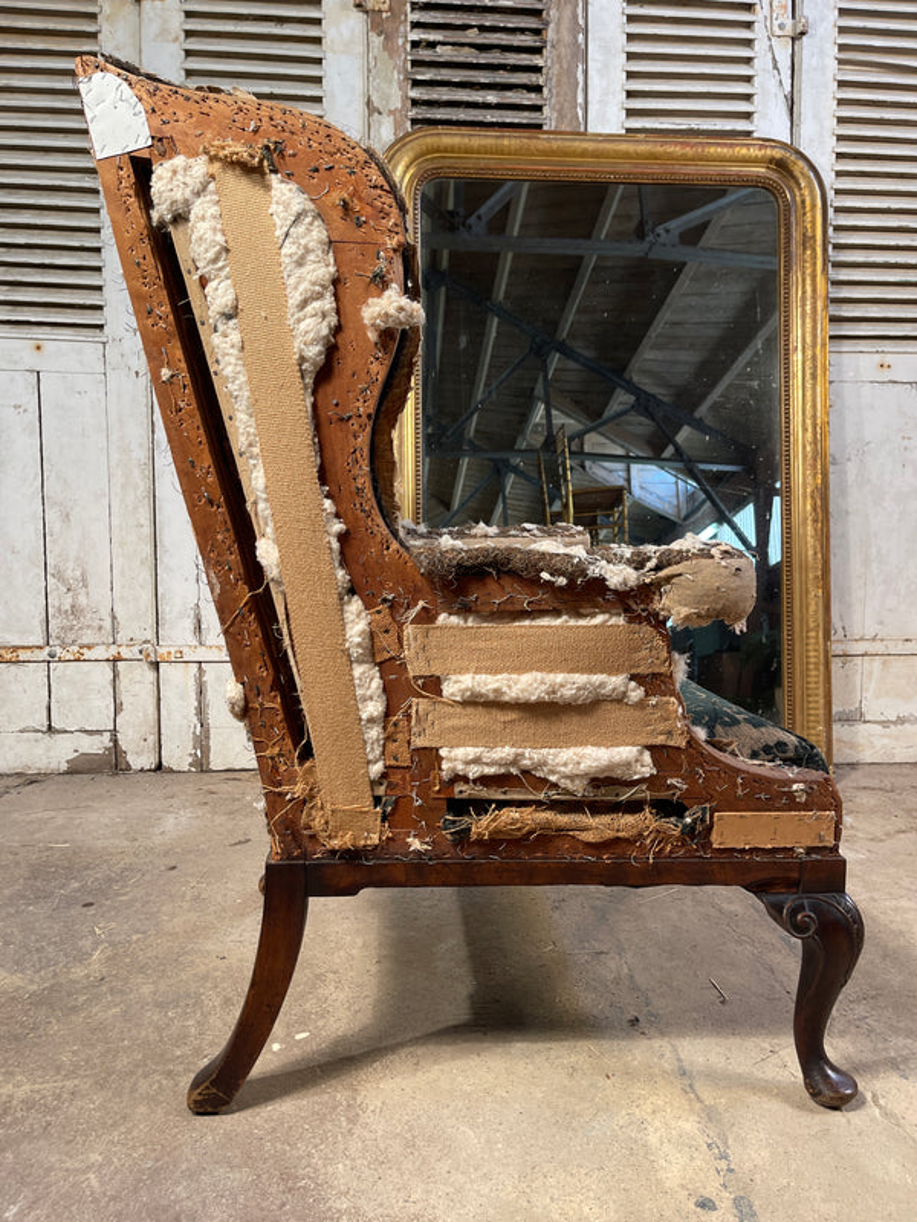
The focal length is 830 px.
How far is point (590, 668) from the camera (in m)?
0.920
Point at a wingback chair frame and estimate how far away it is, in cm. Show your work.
Pixel: (407, 599)
Edges: (78, 64), (827, 1103)
Size in the image = √((827 − 78)² + (1103 − 64)²) = 1281 px
Actual size ≈ 142.5 cm
Distance from the camera = focal length × actual size ÷ size in the image = 830 × 142.5 ÷ 1281 = 92.3 cm
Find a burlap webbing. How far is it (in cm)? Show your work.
Pixel: (297, 504)
Edges: (233, 165), (356, 843)
Size in the image = √((356 − 233)² + (843 − 165)²) = 689 px
Actual size ≈ 73.1 cm
Distance from the camera = focal length × actual size ÷ size in the image = 830 × 73.1 ÷ 689 = 88.1 cm
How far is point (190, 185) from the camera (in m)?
0.824
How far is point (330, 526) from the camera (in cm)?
89.2
